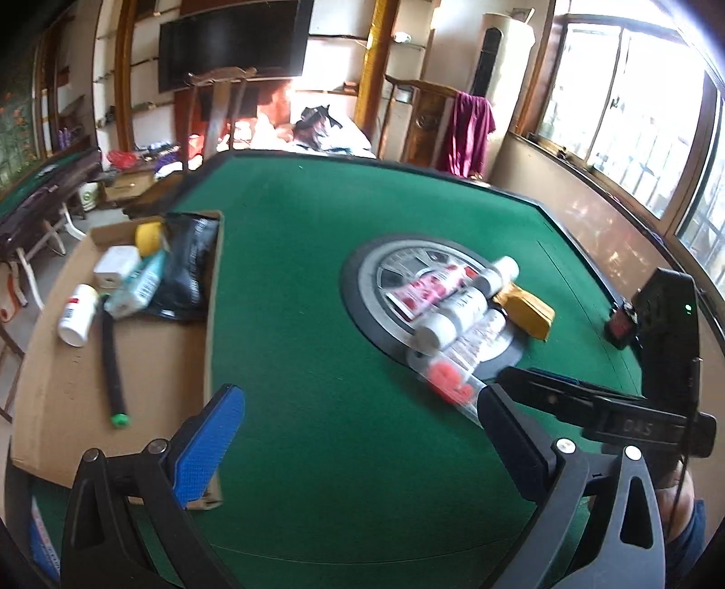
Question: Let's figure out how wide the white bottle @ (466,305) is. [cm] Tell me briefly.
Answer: Around 3.4 cm across.

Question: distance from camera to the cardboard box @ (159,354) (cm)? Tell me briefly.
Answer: Roughly 18.6 cm from the viewpoint.

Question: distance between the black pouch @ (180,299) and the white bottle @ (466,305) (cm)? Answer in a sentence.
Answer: I'd say 25.8 cm.

